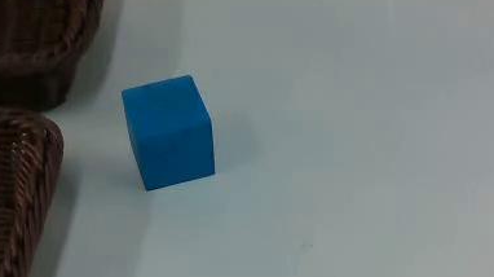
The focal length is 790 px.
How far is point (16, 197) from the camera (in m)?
0.50
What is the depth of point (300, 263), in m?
0.48
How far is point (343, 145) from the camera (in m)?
0.55
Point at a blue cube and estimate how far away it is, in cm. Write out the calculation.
Location: (168, 119)
Opposite edges: (158, 81), (183, 182)
Size in pixels = √((183 - 158)² + (182 - 81)²) = 104 px
Physical size ≈ 6.8 cm
Distance = focal length × physical size / size in pixels = 790 × 6.8 / 104 = 51.7 cm
